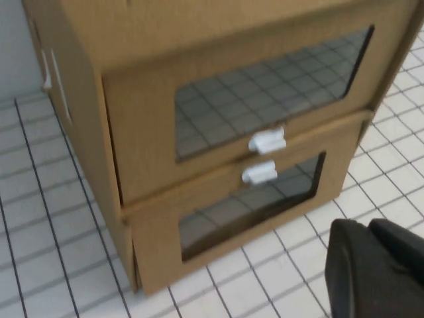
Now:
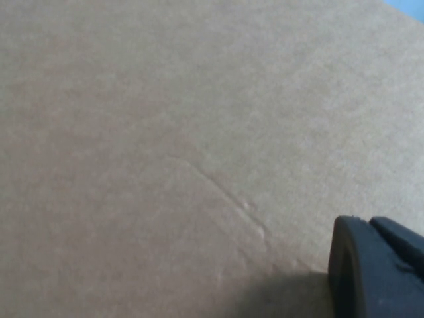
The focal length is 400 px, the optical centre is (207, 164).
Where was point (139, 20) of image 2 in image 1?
out of view
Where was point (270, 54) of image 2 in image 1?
out of view
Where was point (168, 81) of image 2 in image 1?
out of view
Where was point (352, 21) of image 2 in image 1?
out of view
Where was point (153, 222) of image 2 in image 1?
out of view
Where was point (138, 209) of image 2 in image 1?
out of view
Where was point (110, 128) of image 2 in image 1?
out of view
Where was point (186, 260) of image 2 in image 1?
out of view
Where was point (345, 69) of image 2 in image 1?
out of view
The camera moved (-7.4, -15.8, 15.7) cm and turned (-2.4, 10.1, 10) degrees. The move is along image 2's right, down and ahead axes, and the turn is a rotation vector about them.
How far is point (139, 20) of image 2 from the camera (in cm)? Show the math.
Same point in image 1: out of view, so can't triangulate
Estimated depth ≈ 19.4 cm
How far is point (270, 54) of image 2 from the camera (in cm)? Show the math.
Same point in image 1: out of view, so can't triangulate
Estimated depth ≈ 19.0 cm
